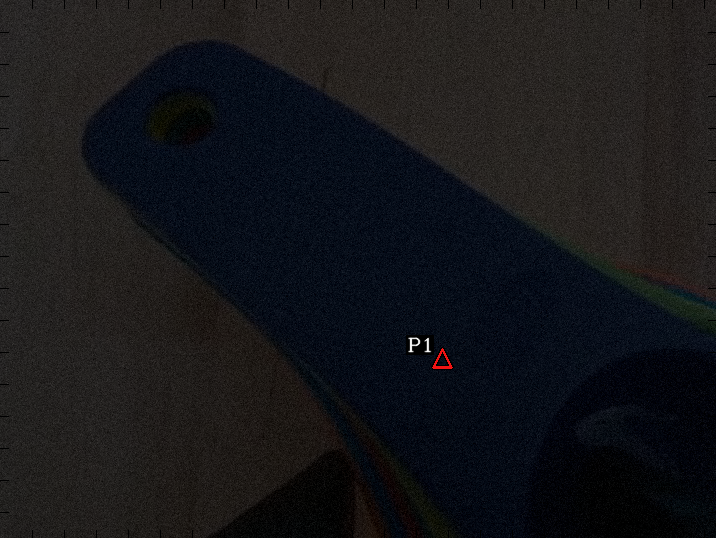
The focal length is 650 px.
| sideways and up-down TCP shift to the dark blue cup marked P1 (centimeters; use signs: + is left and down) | +1, -3 |
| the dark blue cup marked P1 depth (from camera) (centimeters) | 8 |
